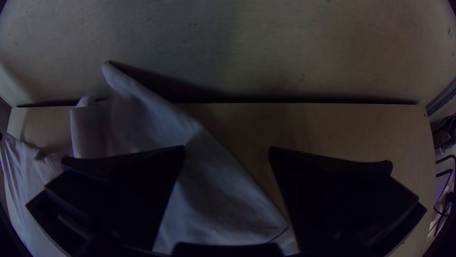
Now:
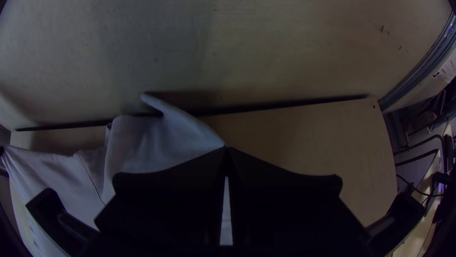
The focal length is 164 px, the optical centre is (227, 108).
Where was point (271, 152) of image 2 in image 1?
[360, 159]
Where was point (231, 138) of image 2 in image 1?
[317, 138]
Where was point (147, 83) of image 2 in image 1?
[203, 26]
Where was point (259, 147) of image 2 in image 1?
[348, 152]
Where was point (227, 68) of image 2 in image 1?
[340, 28]
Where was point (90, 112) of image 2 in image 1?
[93, 83]
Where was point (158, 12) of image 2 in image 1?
out of view
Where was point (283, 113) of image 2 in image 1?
[367, 109]
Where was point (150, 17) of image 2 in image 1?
out of view
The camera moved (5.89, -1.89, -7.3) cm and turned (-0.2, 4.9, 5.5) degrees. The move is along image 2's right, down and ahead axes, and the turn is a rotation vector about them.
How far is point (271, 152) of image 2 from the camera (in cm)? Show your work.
Same point in image 1: (360, 159)
Lens distortion: too large to triangulate
Depth ≈ 18.6 cm
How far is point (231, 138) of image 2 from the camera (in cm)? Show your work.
Same point in image 1: (317, 138)
Lens distortion: too large to triangulate
Depth ≈ 19.3 cm
